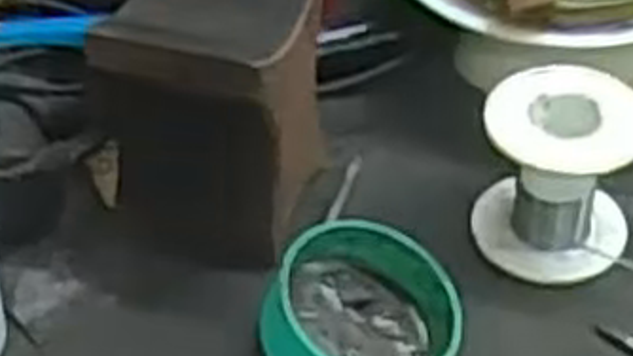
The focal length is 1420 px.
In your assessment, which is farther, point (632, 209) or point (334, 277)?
point (632, 209)

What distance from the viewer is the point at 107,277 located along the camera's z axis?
19.92 inches

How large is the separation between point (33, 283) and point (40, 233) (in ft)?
0.068

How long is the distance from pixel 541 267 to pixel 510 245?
0.015 meters

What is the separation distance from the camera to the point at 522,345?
0.475m

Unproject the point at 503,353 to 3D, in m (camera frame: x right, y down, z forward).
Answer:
(0.061, 0.058, 0.471)

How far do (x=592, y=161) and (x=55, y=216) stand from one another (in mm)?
189

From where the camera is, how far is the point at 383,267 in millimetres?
469

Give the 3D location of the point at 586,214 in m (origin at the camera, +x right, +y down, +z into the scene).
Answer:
(0.095, 0.013, 0.511)

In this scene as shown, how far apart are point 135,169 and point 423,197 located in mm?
107

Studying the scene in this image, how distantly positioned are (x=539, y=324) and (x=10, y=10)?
0.240m

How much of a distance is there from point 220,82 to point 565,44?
134 mm

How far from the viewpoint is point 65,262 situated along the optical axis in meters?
0.506

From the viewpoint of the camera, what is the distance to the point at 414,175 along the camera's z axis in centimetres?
54.0

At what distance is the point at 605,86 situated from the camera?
49.8 cm

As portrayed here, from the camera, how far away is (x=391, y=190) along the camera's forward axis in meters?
0.531

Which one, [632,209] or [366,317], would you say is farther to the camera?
[632,209]

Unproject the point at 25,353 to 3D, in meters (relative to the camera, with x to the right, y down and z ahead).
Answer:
(-0.101, 0.061, 0.485)

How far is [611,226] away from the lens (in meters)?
0.516

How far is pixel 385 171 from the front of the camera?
54.1 cm
